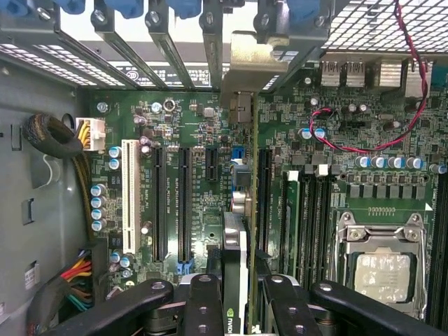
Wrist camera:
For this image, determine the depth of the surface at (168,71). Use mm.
That's 159 mm.
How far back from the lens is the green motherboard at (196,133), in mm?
I'd say 213 mm.
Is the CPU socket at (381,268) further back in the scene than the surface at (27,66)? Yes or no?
Yes
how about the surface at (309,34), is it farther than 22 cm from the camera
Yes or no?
No
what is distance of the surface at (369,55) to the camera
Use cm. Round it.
18 cm from the camera.
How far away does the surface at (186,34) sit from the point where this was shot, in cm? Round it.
It's roughly 11 cm from the lens.
